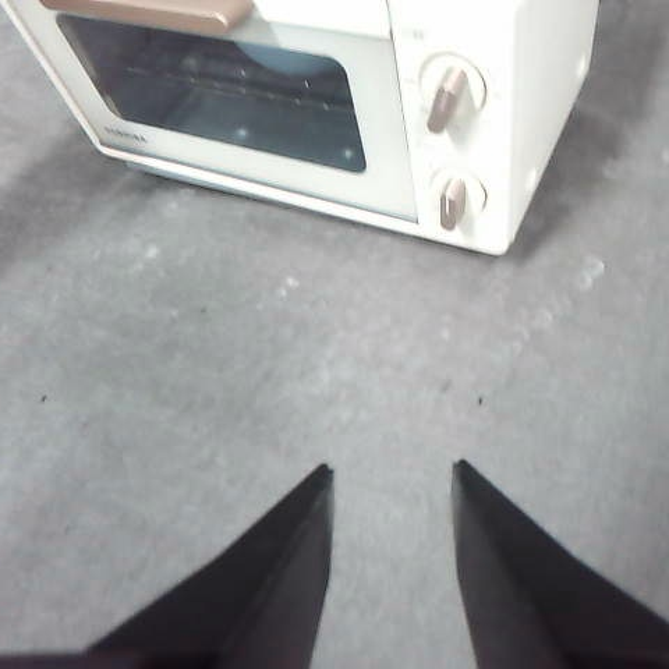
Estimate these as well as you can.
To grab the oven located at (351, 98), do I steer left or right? left
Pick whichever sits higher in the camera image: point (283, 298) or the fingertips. point (283, 298)
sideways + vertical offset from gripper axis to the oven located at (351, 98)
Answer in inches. 0.9 in to the left, 2.6 in up
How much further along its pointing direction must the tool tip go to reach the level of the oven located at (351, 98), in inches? around 11.5 in
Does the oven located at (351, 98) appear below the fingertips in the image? no
